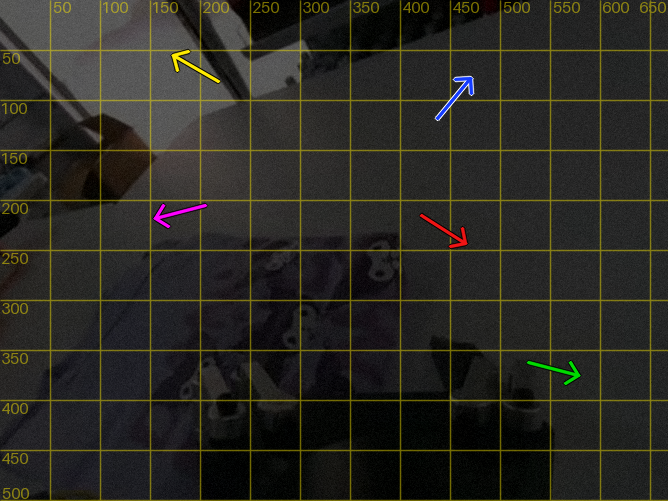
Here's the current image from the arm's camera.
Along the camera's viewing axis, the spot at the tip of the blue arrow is thirty-seven centimetres out.
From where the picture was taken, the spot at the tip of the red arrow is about twenty-six centimetres away.
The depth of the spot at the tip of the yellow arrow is two hundred fifteen centimetres.
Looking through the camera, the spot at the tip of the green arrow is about eighteen centimetres away.
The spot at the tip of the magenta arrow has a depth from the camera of fifty-one centimetres.
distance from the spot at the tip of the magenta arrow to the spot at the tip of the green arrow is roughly forty-six centimetres
